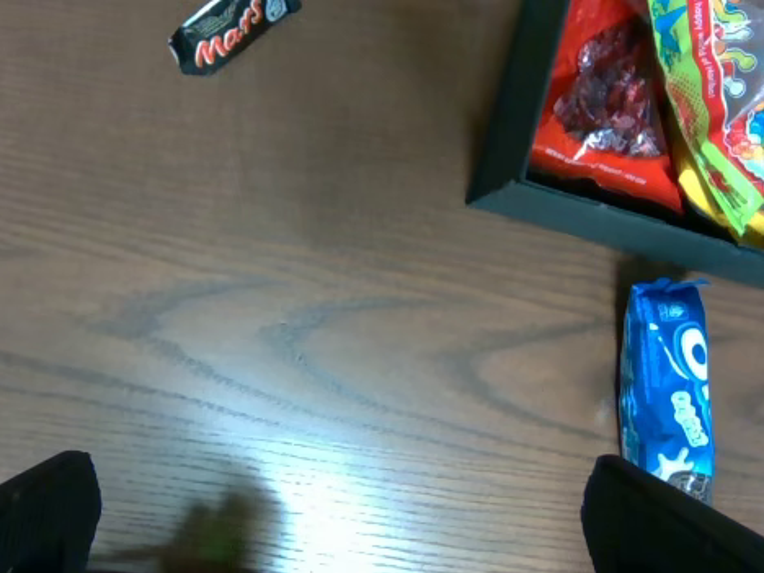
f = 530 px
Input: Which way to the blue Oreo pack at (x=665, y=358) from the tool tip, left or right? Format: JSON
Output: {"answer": "right"}
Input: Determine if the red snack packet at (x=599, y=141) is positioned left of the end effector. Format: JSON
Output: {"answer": false}
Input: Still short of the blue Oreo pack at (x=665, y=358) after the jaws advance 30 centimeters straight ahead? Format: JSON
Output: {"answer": false}
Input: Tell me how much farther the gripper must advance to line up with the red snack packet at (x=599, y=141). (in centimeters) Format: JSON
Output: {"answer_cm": 22.9}
